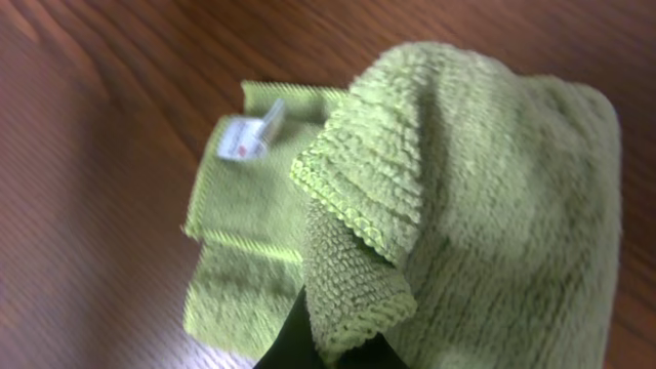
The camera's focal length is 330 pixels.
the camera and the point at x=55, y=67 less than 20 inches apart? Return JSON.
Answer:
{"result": true}
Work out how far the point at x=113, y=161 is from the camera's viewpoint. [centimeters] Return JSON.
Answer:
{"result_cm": 17.8}
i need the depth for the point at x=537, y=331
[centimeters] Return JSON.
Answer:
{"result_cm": 9.2}
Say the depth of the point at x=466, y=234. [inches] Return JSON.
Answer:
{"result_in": 3.7}
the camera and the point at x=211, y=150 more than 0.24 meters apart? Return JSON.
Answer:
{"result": false}
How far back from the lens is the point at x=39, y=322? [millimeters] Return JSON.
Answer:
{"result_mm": 177}
